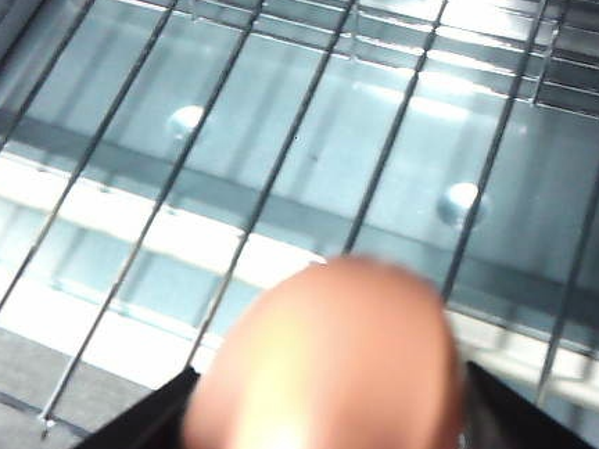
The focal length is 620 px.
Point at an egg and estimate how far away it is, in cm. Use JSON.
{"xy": [322, 427], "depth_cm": 9.0}
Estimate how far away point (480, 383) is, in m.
0.110
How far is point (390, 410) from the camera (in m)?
0.094
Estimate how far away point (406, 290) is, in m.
0.109
